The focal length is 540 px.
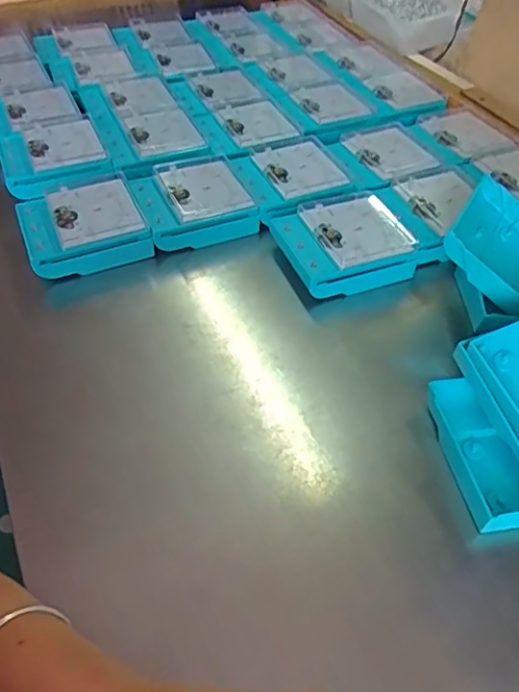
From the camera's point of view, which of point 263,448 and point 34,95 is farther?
point 34,95

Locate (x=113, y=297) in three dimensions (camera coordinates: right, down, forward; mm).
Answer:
(-143, -48, 535)

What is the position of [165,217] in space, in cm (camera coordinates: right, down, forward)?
(-9.3, -12.8, 54.2)

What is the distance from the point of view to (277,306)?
50.9 cm

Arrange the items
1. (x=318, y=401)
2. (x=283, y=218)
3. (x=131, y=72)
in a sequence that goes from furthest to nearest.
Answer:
(x=131, y=72) > (x=283, y=218) > (x=318, y=401)

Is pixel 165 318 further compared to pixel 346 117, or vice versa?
pixel 346 117

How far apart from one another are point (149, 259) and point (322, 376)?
0.220 m

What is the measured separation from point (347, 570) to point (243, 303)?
0.247 m

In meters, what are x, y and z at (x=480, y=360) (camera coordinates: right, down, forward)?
(0.167, 0.011, 0.411)

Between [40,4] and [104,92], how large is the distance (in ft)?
1.499

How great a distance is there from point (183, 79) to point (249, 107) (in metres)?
0.125

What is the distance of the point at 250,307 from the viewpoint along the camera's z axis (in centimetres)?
50.2

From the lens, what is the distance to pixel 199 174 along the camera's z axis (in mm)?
588

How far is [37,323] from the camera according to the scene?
0.499m

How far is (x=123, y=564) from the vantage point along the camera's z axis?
1.203ft

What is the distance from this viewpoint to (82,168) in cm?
59.6

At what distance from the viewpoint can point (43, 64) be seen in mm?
801

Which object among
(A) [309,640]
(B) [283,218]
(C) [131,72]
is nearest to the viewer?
(A) [309,640]

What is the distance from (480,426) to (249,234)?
0.979 ft

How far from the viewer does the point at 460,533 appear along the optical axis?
0.377 metres

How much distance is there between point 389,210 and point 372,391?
8.61 inches

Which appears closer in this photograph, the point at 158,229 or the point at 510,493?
the point at 510,493

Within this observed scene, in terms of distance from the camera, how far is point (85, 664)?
23.7 centimetres
